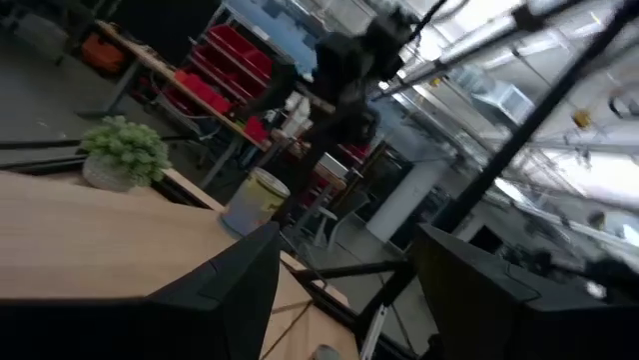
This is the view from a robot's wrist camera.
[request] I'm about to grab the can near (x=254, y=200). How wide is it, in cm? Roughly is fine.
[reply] Around 6 centimetres.
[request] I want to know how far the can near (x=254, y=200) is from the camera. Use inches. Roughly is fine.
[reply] Around 19 inches.
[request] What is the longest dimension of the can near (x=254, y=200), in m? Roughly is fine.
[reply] Around 0.10 metres.
